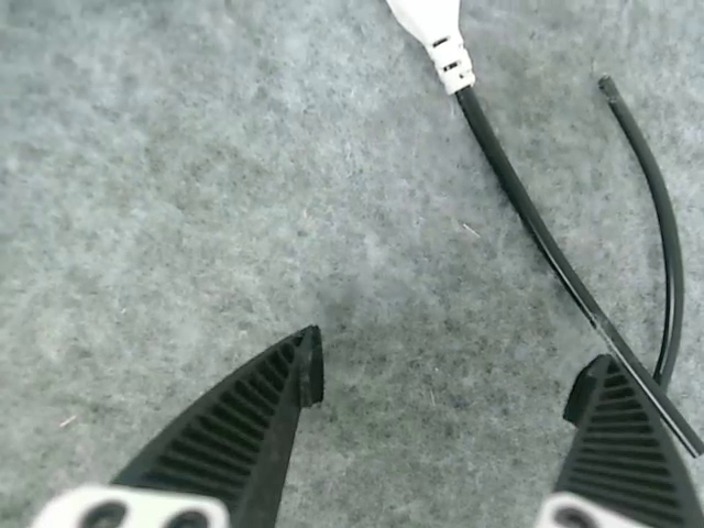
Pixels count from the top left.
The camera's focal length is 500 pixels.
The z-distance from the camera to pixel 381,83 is 5.7 inches.
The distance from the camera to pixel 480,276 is 6.0 inches.
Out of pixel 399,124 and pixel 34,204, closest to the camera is pixel 34,204.
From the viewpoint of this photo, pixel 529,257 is 6.1 inches away.
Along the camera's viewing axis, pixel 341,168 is 5.6 inches out.
